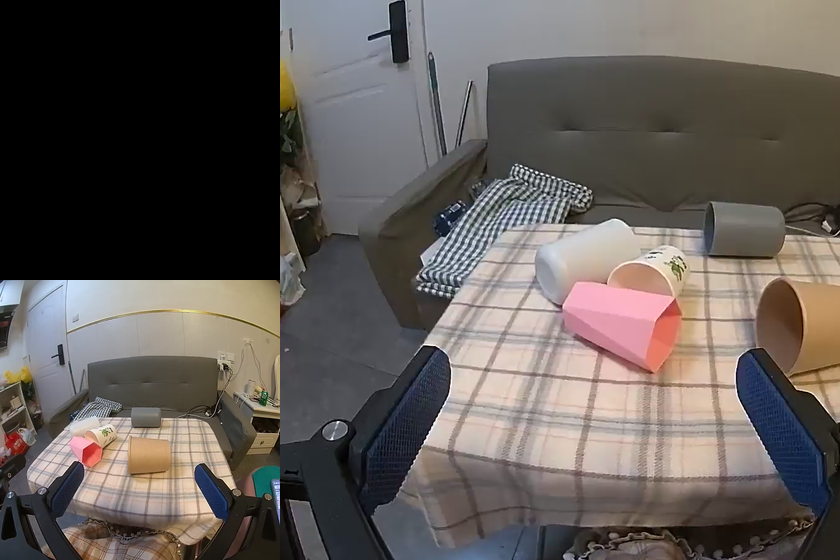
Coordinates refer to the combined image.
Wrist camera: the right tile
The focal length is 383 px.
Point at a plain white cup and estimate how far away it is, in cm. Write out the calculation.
Location: (584, 256)
Edges: (538, 282), (633, 233)
Size in the image = sqrt((633 - 538)^2 + (282 - 233)^2) = 107 px
Actual size: about 11.7 cm
Depth = focal length * actual size / size in the image = 383 * 11.7 / 107 = 41.9 cm
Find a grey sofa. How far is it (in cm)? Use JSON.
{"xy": [668, 144], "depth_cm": 107.1}
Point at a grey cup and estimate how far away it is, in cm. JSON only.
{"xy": [747, 228], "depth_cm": 46.2}
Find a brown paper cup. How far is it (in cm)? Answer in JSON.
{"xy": [817, 327], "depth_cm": 26.6}
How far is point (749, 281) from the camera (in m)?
0.445
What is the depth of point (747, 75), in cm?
95.2
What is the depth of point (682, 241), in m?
0.541
